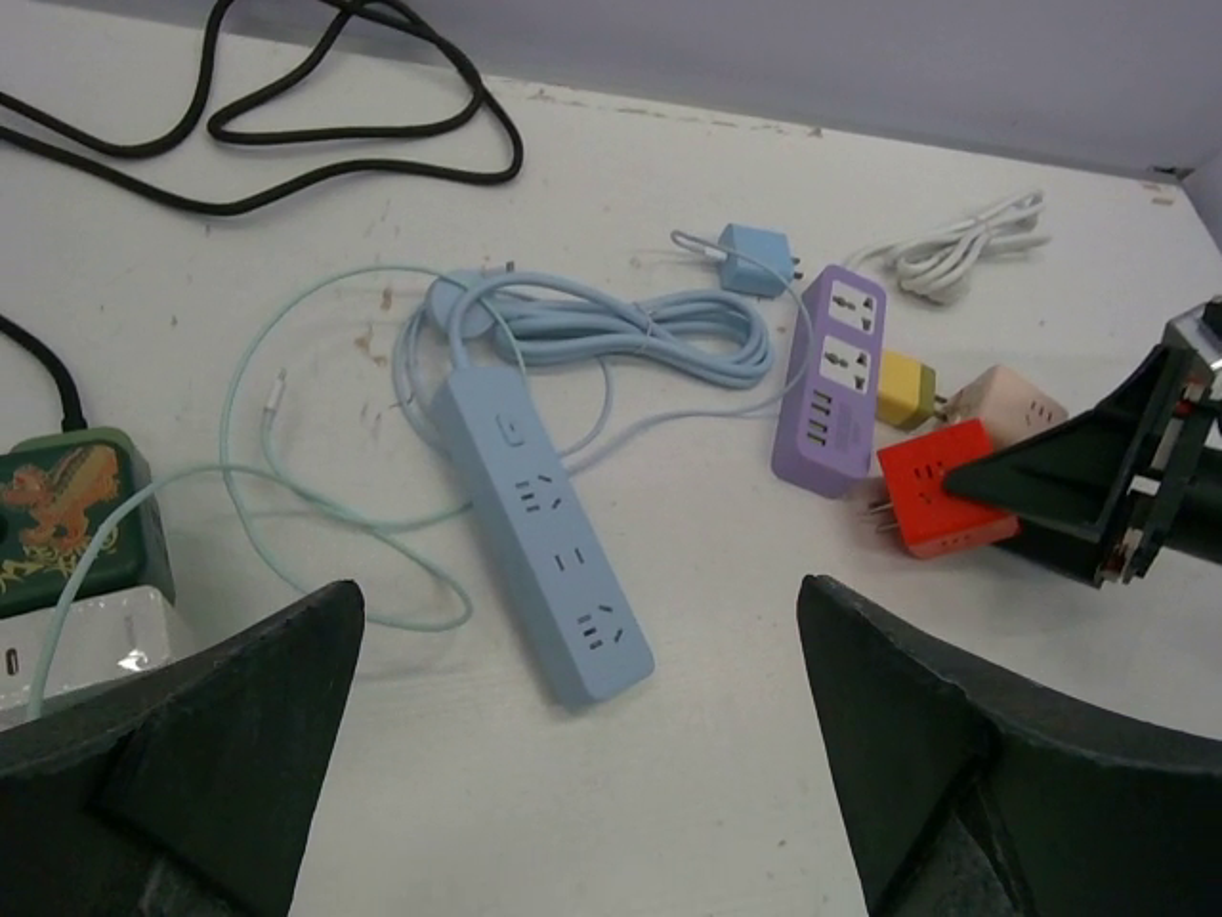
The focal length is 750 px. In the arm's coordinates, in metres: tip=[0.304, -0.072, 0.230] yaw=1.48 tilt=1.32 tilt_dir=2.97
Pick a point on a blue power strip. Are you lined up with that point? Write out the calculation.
Blue power strip: pixel (566, 593)
Where the gripper would land if it went straight down: (467, 729)
Gap right in the picture ≈ 0.036 m
Gap up in the picture ≈ 0.056 m
Picture right, in the arm's axes = (cos(yaw), sin(yaw)) = (cos(1.48), sin(1.48)) = (0.091, 0.996)
Picture up, in the arm's axes = (-sin(yaw), cos(yaw)) = (-0.996, 0.091)
Move = gap right × picture right + gap up × picture up = 0.036 × (0.091, 0.996) + 0.056 × (-0.996, 0.091) = (-0.052, 0.041) m
New position = tip + move = (0.304, -0.072) + (-0.052, 0.041) = (0.252, -0.031) m
Distance to move = √((-0.052)² + 0.041²) = 0.066 m
Lined up (within 0.02 m)? 0.066 ≥ 0.02, so no
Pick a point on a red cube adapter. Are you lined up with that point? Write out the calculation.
Red cube adapter: pixel (940, 524)
Where the gripper would land if it went straight down: (467, 729)
Gap right in the picture ≈ 0.239 m
Gap up in the picture ≈ 0.106 m
Picture right, in the arm's axes = (cos(yaw), sin(yaw)) = (cos(1.48), sin(1.48)) = (0.091, 0.996)
Picture up, in the arm's axes = (-sin(yaw), cos(yaw)) = (-0.996, 0.091)
Move = gap right × picture right + gap up × picture up = 0.239 × (0.091, 0.996) + 0.106 × (-0.996, 0.091) = (-0.084, 0.248) m
New position = tip + move = (0.304, -0.072) + (-0.084, 0.248) = (0.220, 0.176) m
Distance to move = √((-0.084)² + 0.248²) = 0.262 m
Lined up (within 0.02 m)? 0.262 ≥ 0.02, so no
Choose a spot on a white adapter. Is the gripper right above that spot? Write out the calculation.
White adapter: pixel (1012, 409)
Where the gripper would land if it went straight down: (467, 729)
Gap right in the picture ≈ 0.308 m
Gap up in the picture ≈ 0.187 m
Picture right, in the arm's axes = (cos(yaw), sin(yaw)) = (cos(1.48), sin(1.48)) = (0.091, 0.996)
Picture up, in the arm's axes = (-sin(yaw), cos(yaw)) = (-0.996, 0.091)
Move = gap right × picture right + gap up × picture up = 0.308 × (0.091, 0.996) + 0.187 × (-0.996, 0.091) = (-0.158, 0.324) m
New position = tip + move = (0.304, -0.072) + (-0.158, 0.324) = (0.146, 0.252) m
Distance to move = √((-0.158)² + 0.324²) = 0.360 m
Lined up (within 0.02 m)? 0.360 ≥ 0.02, so no
